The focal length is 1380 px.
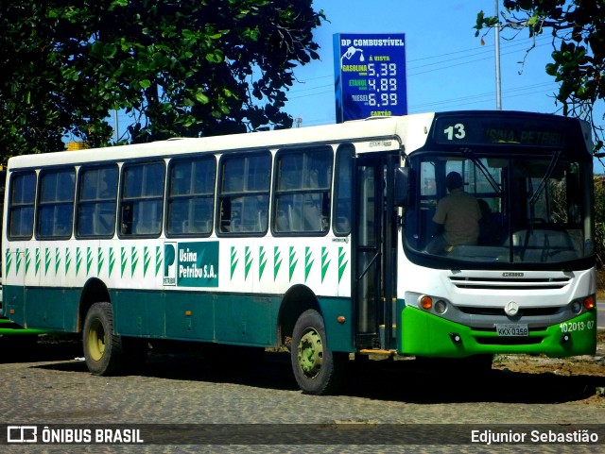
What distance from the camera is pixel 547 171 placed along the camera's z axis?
14.8 metres

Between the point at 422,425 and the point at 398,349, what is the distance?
2.21 metres

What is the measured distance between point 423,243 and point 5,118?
13938 millimetres

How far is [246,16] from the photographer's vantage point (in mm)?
25891

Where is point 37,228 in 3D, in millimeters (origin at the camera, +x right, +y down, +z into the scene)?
(-3991, 28, 20703)

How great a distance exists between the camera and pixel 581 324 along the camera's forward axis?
47.9ft

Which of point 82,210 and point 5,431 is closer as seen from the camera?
point 5,431

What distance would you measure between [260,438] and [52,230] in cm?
977

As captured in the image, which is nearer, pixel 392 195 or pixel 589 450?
pixel 589 450

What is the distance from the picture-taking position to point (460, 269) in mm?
14125

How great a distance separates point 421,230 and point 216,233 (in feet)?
12.1

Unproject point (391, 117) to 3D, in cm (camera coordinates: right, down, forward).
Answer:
(97, -119, 1495)

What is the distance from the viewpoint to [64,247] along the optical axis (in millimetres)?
19953

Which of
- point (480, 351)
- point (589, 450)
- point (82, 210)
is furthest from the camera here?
point (82, 210)

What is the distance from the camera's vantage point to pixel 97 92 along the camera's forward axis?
24.5 meters

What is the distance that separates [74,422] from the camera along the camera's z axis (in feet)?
41.7

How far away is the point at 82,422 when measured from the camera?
12680 mm

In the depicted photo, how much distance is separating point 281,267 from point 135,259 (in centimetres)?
323

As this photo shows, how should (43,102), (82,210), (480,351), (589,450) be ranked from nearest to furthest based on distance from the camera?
1. (589,450)
2. (480,351)
3. (82,210)
4. (43,102)

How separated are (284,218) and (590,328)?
3758mm

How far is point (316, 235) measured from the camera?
15469 millimetres

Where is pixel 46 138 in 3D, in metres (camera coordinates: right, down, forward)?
(-5.01, -1.74, 26.95)
